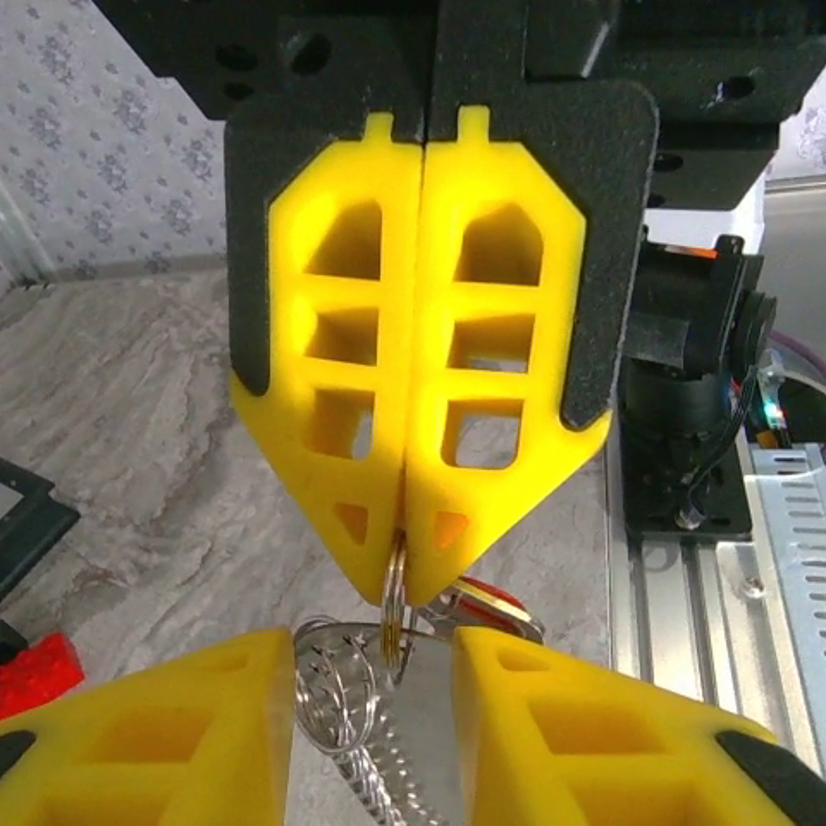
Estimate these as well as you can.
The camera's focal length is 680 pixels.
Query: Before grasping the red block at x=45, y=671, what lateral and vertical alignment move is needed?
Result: Left 0.203 m, then down 0.256 m.
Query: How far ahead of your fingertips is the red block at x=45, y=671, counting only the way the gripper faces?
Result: Approx. 0.239 m.
